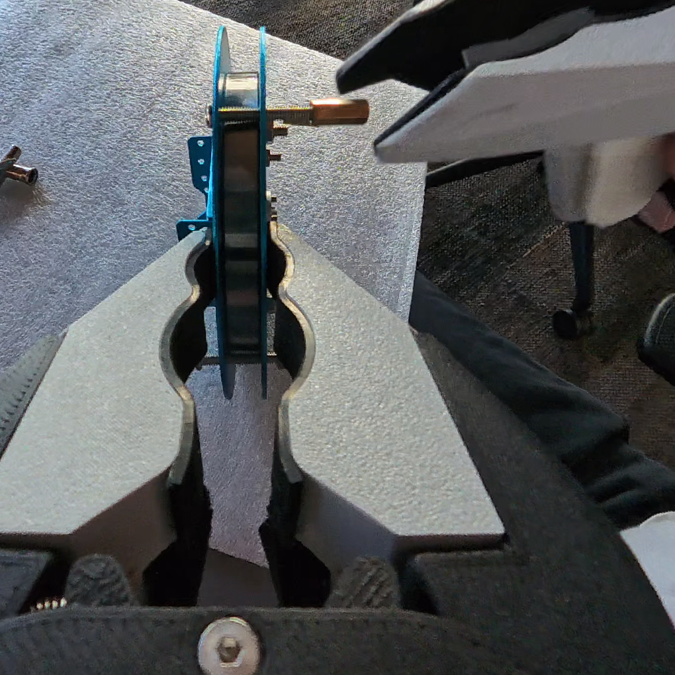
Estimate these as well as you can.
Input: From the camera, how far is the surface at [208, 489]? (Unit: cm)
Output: It's about 19.9 cm away.
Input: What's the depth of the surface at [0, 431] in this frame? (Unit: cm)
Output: The surface at [0, 431] sits about 7.2 cm away.
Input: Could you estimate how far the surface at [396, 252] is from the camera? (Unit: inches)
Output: The depth is 10.4 in.
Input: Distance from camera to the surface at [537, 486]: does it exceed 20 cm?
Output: no
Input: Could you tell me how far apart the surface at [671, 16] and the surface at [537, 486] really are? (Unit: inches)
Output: About 4.2 in.
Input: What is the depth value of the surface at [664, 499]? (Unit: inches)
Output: Roughly 15.0 in.
